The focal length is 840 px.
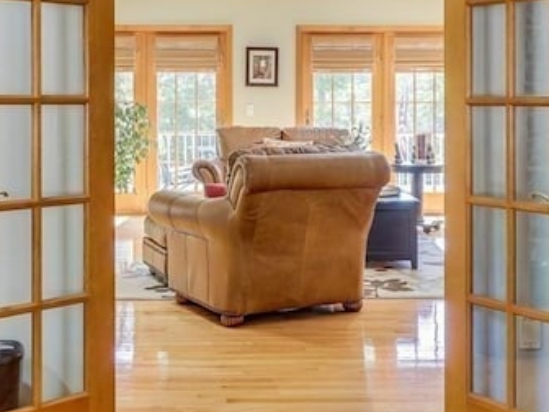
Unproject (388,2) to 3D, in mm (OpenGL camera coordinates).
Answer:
(1307, 2340, -9579)

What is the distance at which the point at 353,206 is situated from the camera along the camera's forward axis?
15.9 feet

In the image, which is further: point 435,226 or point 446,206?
point 435,226

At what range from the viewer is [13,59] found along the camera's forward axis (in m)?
2.82

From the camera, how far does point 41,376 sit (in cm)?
293

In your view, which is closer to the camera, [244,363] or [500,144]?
[500,144]

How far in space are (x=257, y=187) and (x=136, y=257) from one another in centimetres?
282

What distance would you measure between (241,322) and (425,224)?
415cm

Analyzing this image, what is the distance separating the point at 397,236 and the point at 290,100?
358 centimetres

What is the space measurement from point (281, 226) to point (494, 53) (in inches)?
79.5

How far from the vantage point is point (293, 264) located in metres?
4.87

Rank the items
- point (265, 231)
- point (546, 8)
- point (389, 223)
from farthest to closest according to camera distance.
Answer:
point (389, 223)
point (265, 231)
point (546, 8)

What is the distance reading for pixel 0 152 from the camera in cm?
283

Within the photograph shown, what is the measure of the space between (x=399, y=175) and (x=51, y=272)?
23.6ft

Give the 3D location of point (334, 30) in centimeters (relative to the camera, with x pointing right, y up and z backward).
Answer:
(68, 201, -957)

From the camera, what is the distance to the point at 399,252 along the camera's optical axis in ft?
21.2

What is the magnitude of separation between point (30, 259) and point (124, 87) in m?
7.11

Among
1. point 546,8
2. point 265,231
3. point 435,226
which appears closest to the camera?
point 546,8

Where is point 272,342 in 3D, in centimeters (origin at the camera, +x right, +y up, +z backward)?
(-1, -72, -454)

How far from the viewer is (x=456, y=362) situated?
10.0 feet

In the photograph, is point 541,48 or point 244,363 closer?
point 541,48

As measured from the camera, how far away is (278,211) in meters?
4.60

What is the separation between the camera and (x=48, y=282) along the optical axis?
2942 millimetres
